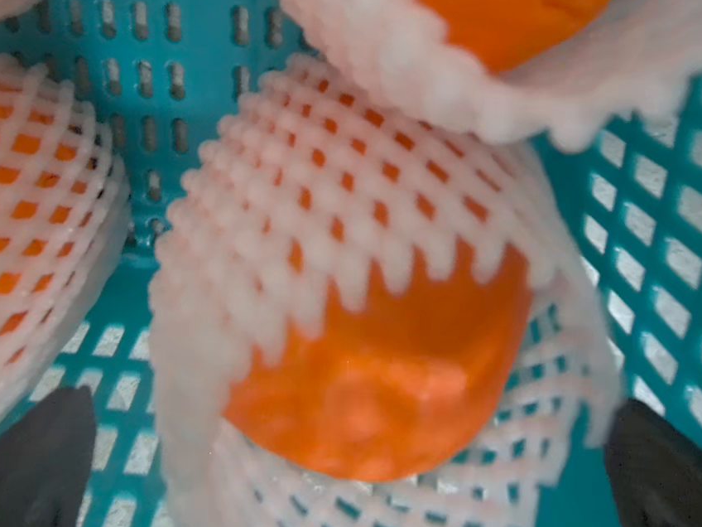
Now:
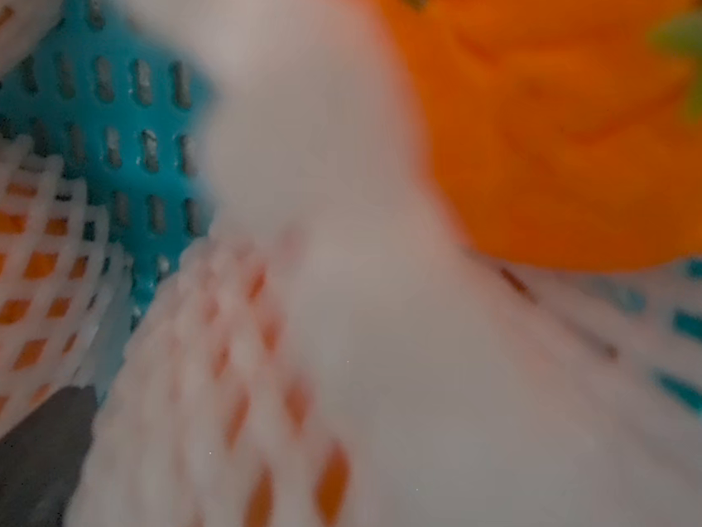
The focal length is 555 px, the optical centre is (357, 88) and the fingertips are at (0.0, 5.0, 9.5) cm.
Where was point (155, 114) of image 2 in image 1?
[150, 47]
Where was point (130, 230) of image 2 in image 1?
[126, 148]
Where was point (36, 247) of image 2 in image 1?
[62, 138]
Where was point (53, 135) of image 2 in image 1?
[63, 66]
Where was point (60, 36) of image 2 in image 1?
out of view
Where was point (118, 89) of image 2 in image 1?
[119, 26]
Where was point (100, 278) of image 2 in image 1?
[107, 177]
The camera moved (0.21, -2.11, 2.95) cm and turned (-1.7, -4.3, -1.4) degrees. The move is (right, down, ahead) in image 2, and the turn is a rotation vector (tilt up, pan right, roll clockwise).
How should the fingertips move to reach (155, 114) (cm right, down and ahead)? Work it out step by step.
Same point in image 1: (150, 47)
Lens distortion: small
Without the rotation = (150, 47) rotated by (1.7, 4.3, 1.4) degrees = (197, 27)
Shift in y = 27 - 114 = -87 px
Pixels from centre = 27 - 88 = -61 px
Depth = (focal length · move down - pixels from centre · move ahead) / shift = (555 · (-2.11) - (-61) · 2.95) / (-87) = (-1171.05 - (-179.95)) / (-87) = -991.1 / (-87) = 11.4 cm
Right of the camera = (x - centre x) · depth / focal length = (155 - 357) · 11.4 / 555 = -4.1 cm
Down from the camera = (y - centre y) · depth / focal length = (114 - 88) · 11.4 / 555 = 0.5 cm
Offset = (right, down, depth) - fingertips = (-4.1, 0.5, 11.4) - (0.0, 5.0, 9.5) = (-4.1, -4.5, 1.9) cm
Between the fingers? no
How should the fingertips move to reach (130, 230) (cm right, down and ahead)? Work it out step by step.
Same point in image 1: (126, 148)
Lens distortion: small
Without the rotation = (126, 148) rotated by (1.7, 4.3, 1.4) degrees = (173, 125)
Shift in y = 125 - 230 = -105 px
Pixels from centre = 125 - 88 = 37 px
Depth = (focal length · move down - pixels from centre · move ahead) / shift = (555 · (-2.11) - 37 · 2.95) / (-105) = (-1171.05 - 109.15) / (-105) = -1280.2 / (-105) = 12.2 cm
Right of the camera ≈ -5.0 cm
Down from the camera ≈ 2.9 cm
Offset = (right, down, depth) - fingertips = (-5.0, 2.9, 12.2) - (0.0, 5.0, 9.5) = (-5.0, -2.1, 2.7) cm
Between the fingers? no
